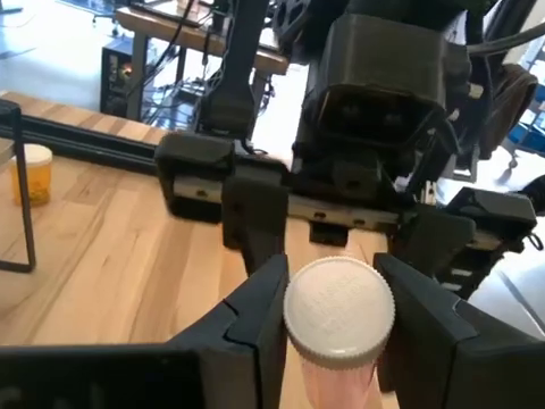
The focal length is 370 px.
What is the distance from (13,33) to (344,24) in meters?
4.112

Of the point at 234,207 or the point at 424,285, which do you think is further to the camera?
the point at 234,207

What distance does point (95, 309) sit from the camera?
0.373 metres

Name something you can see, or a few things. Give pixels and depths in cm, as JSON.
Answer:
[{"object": "pink bottle", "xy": [337, 318], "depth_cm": 7.9}]

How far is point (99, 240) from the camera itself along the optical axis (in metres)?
0.454

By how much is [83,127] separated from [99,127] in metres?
0.027

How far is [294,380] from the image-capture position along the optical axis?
0.363 m

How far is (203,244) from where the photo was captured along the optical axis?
0.497 m

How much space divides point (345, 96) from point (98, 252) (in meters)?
0.386

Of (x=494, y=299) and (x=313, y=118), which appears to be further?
(x=494, y=299)

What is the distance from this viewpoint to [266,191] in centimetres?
16.2

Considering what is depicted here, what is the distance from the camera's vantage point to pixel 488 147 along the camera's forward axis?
6.988 feet

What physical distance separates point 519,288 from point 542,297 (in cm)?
15.1

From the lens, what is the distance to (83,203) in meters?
0.502

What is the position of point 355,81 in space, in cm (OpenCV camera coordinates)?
(3.1, -4.6, 13.4)

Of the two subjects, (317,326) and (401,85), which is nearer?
(317,326)

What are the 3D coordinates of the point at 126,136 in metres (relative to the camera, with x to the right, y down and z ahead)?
(-0.265, -0.123, 0.688)

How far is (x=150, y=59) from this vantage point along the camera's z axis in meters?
1.848
